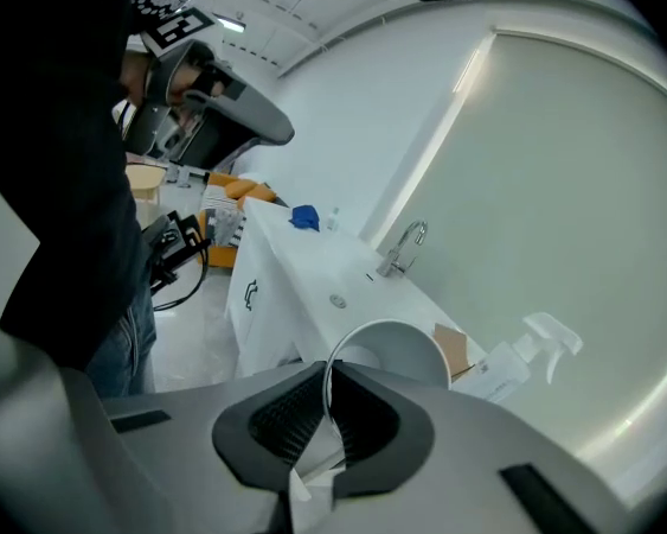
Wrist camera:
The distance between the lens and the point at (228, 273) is 1.38 m.
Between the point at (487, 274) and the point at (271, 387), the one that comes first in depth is the point at (271, 387).
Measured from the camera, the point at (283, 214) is 0.80 m away.
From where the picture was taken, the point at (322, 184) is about 1.19 m away.
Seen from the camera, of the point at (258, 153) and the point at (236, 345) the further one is the point at (258, 153).
